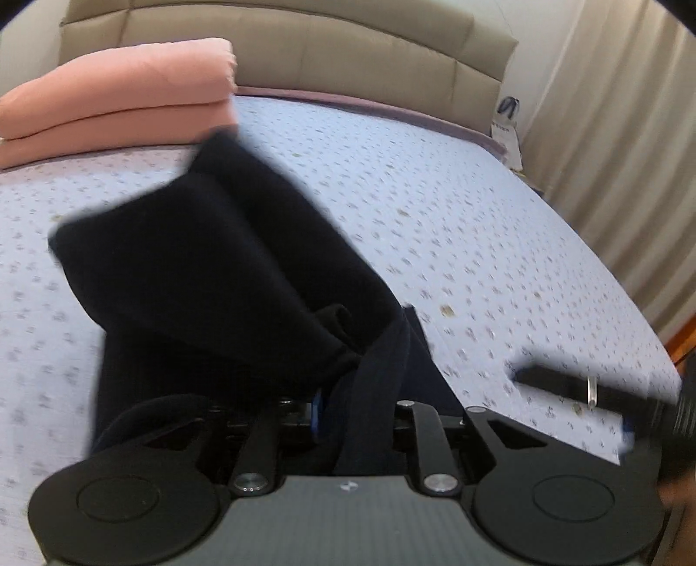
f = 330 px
### For this image, determine the depth of point column 336, row 212. In cm, please.
~47.9 cm.

### For this image, determine the depth of point column 148, row 109. In cm, please.
~45.6 cm.

### For this image, determine the depth of point column 442, row 258. In cm, please.
~47.4 cm.

### For this image, determine the depth of point column 567, row 102. In cm, please.
~117.2 cm.

